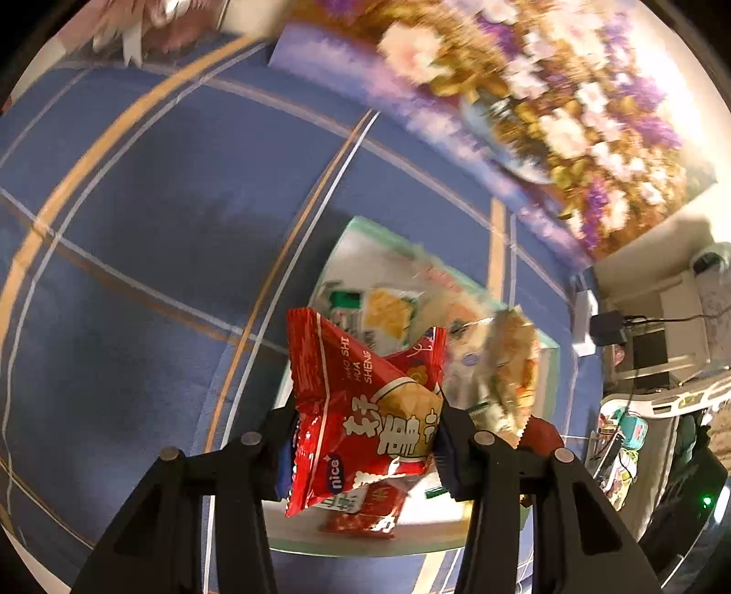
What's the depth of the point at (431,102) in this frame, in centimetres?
25.2 cm

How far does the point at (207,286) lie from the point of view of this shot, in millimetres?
169 mm

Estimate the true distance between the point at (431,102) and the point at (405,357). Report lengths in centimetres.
30.4 cm

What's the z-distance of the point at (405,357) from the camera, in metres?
0.113 m

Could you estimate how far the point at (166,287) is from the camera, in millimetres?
156 mm

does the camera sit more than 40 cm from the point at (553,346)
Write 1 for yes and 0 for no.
0

